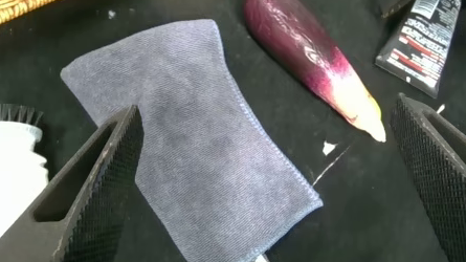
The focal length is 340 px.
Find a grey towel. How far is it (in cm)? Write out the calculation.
Location: (228, 193)
Opposite edges: (129, 37), (271, 245)
Apparent size = √((271 - 129)² + (245 - 37)²) = 252 px
Physical size ≈ 16.7 cm
Depth = focal length × physical size / apparent size = 340 × 16.7 / 252 = 22.5 cm
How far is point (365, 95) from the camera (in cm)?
28.2
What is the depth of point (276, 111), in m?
0.28
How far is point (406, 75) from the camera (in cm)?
33.0
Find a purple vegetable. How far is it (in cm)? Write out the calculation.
Location: (286, 29)
Opposite edges: (302, 81), (337, 46)
Apparent size = √((337 - 302)² + (81 - 46)²) = 49 px
Physical size ≈ 4.0 cm
Depth = focal length × physical size / apparent size = 340 × 4.0 / 49 = 27.8 cm
